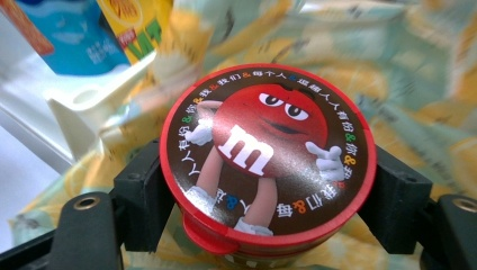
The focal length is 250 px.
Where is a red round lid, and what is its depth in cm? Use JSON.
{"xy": [269, 151], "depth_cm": 7.3}
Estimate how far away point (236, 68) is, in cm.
9.3
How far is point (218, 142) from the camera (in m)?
0.075
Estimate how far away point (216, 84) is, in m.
0.088
